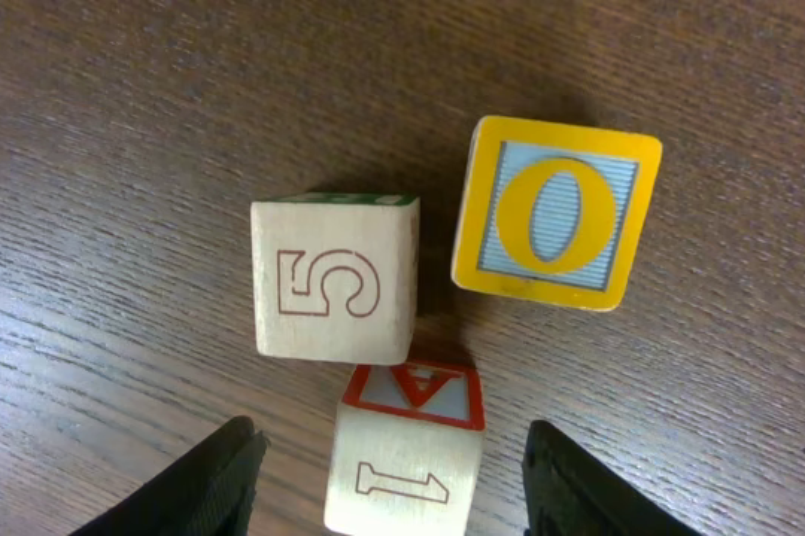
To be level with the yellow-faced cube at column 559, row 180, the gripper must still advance 0.01 m.
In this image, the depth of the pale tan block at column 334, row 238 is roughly 0.09 m.
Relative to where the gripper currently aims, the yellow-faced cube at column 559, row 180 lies 0.03 m right and 0.05 m up.
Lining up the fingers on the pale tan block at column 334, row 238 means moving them 0.01 m left and 0.04 m up.
